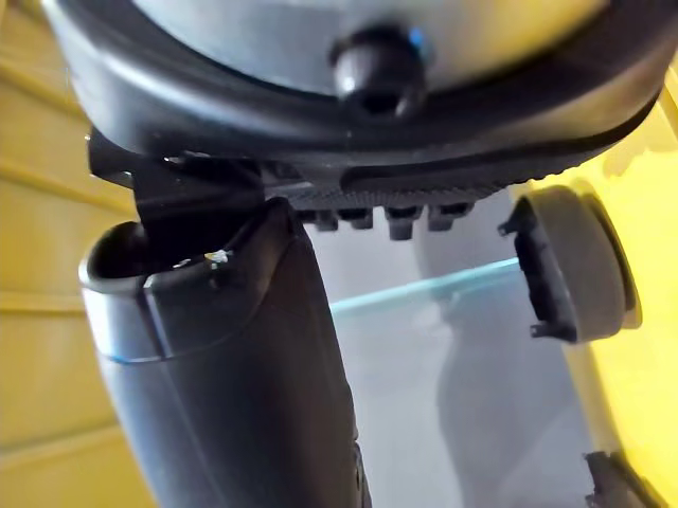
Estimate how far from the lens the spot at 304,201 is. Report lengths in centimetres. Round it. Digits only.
9

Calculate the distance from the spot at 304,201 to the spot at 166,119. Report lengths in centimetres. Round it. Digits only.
4

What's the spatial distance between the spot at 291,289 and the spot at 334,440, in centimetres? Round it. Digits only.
4

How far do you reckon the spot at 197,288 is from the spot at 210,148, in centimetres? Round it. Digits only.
3

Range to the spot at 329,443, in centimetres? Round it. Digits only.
8

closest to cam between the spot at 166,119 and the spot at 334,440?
spot at 166,119

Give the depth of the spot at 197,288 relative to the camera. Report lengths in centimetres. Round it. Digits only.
6

